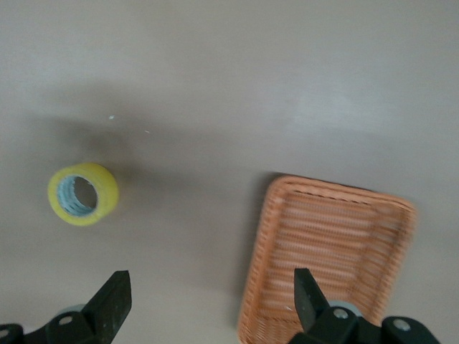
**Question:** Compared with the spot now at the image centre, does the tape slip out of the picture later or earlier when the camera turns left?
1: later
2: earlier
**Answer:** 1

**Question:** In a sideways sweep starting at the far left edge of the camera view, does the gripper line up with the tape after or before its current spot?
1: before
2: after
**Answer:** 1

